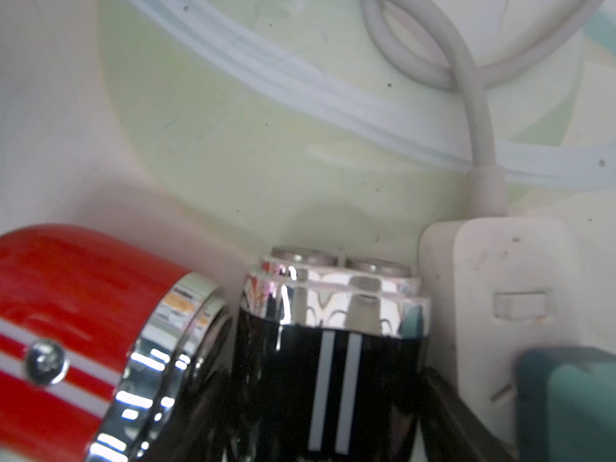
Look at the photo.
### How far is the white power strip displaced sideways from the gripper fingers in cm? No need to be exact.
5 cm right

### The white power strip - up or down from the tool axis in the wrist image?
up

